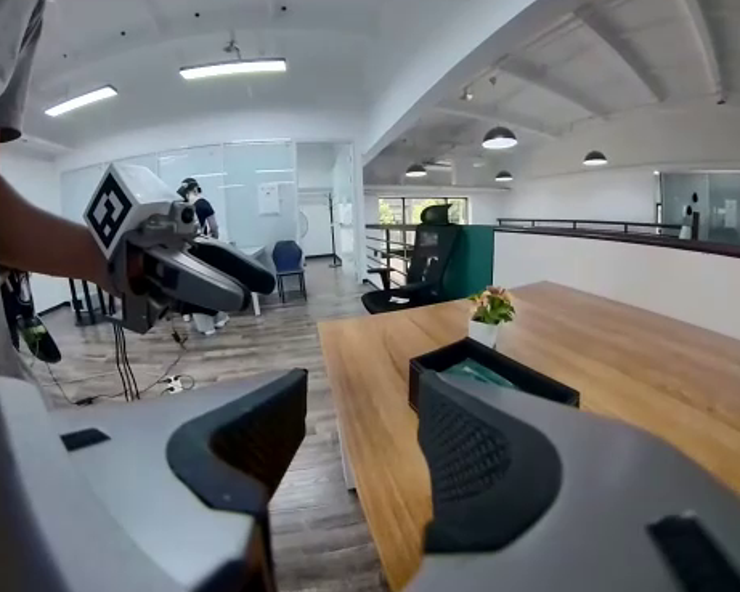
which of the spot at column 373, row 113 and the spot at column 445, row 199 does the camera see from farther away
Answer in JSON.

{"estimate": "spot at column 445, row 199"}

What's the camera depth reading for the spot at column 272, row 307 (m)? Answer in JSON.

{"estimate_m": 3.18}

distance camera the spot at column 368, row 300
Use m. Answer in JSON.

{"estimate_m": 1.94}

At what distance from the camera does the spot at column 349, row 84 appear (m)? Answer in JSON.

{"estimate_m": 3.00}

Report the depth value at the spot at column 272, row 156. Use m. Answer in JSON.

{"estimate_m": 3.21}

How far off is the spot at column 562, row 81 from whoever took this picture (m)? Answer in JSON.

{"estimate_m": 2.48}

